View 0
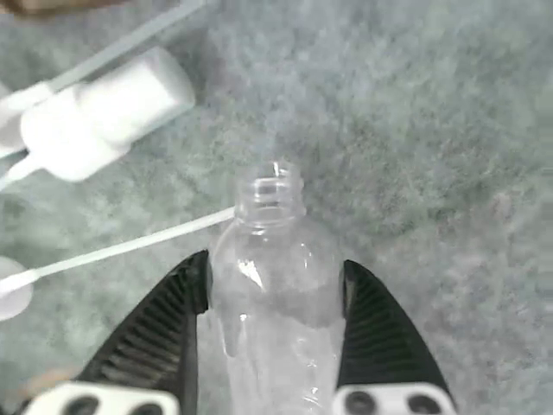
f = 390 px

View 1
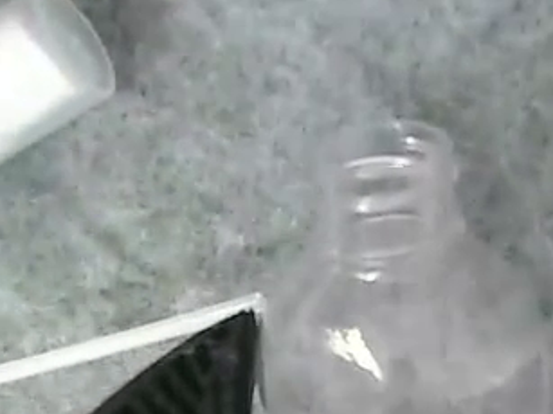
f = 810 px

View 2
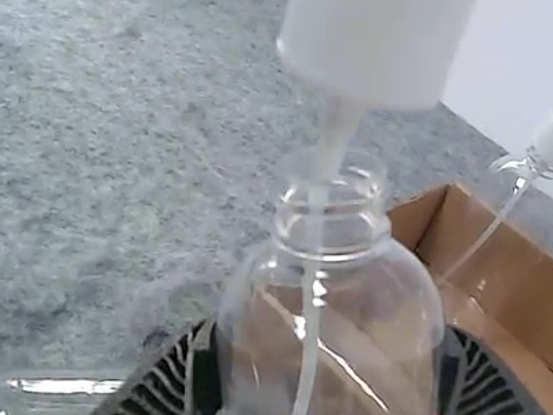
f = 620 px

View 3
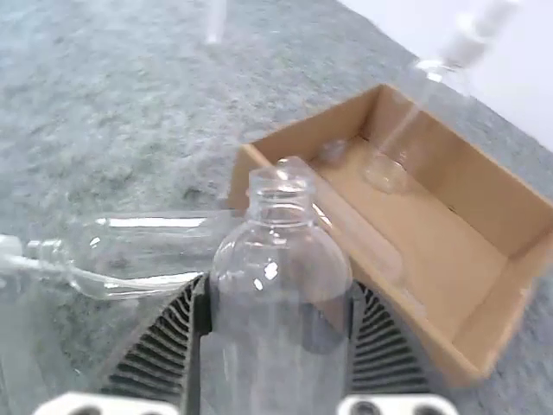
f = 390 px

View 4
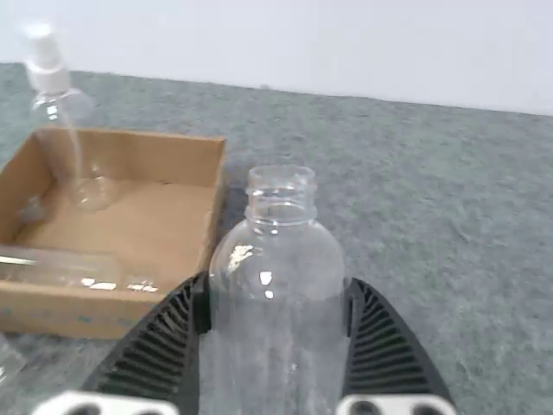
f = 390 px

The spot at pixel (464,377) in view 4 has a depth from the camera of 0.283 meters.
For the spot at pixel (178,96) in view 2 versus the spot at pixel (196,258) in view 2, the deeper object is the spot at pixel (178,96) in view 2.
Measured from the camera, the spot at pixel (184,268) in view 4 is 0.338 meters away.
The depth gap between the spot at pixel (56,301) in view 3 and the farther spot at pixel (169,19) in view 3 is 0.193 meters.
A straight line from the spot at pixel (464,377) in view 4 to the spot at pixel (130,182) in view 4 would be 0.352 meters long.
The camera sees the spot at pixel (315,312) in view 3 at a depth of 0.114 meters.
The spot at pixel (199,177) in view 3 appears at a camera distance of 0.266 meters.
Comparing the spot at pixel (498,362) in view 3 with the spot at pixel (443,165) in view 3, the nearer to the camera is the spot at pixel (498,362) in view 3.
